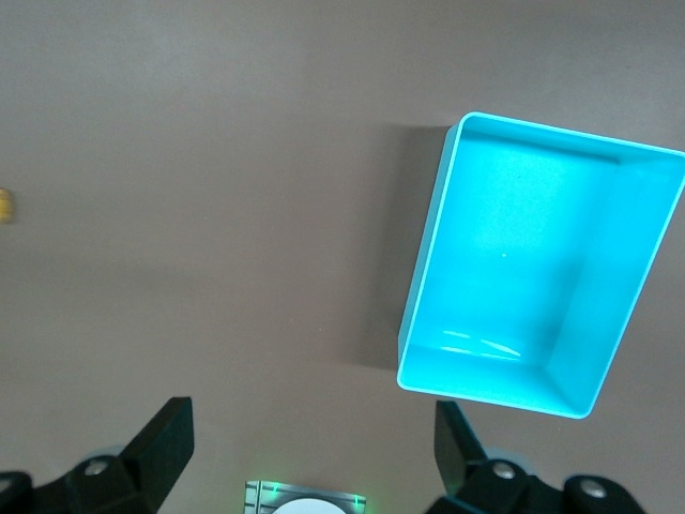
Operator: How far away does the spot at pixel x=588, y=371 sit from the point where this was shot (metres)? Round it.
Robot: The spot at pixel x=588, y=371 sits about 0.49 m away.
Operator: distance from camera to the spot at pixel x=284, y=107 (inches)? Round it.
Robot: Estimated at 20 in.
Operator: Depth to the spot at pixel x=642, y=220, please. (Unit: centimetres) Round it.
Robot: 45 cm, roughly.
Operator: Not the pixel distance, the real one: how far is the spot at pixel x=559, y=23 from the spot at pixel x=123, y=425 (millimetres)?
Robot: 811 mm
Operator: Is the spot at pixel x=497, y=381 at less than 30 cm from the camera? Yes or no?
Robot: No.
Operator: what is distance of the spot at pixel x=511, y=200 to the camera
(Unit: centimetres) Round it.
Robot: It's about 53 cm away.
